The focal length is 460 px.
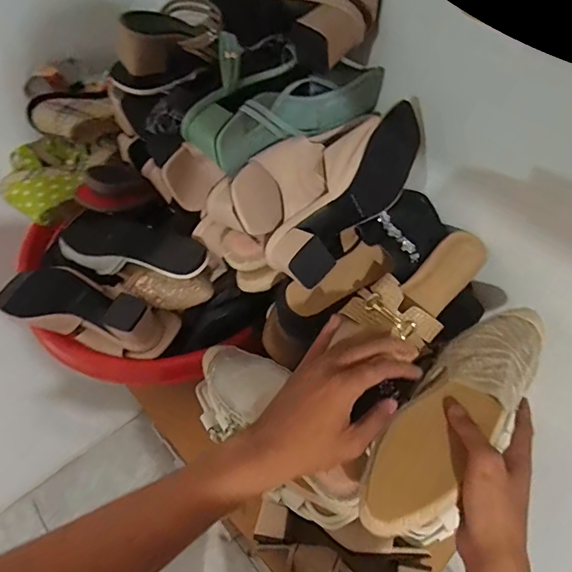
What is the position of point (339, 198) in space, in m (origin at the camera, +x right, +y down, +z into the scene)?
(0.060, -0.098, 0.518)

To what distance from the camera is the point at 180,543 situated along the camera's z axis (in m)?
0.36

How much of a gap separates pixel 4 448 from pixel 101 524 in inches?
36.19

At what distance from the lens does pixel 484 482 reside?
371mm

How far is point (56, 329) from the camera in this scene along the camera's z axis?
0.60m

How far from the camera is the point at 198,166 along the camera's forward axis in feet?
1.87

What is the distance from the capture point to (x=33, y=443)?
3.696 feet

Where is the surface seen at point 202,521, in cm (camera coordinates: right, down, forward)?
(-6.5, 18.3, 36.0)

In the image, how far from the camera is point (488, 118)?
535mm

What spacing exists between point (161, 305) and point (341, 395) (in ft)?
0.96

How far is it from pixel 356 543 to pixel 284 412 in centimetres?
31.2

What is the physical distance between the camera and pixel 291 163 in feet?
1.75

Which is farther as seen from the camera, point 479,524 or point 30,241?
point 30,241

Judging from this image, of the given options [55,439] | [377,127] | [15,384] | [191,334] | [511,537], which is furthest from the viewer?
[55,439]

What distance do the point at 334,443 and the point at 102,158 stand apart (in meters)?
0.56

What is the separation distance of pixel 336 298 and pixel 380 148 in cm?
17.4

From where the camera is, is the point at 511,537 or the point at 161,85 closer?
the point at 511,537

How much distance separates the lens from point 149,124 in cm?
57.1

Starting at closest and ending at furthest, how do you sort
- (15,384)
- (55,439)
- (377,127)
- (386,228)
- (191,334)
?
(377,127)
(386,228)
(191,334)
(15,384)
(55,439)

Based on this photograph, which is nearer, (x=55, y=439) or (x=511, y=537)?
(x=511, y=537)

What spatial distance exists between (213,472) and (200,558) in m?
1.02

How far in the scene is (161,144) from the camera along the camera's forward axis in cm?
57.2

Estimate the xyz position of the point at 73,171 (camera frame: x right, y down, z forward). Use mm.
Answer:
(-321, -172, 696)
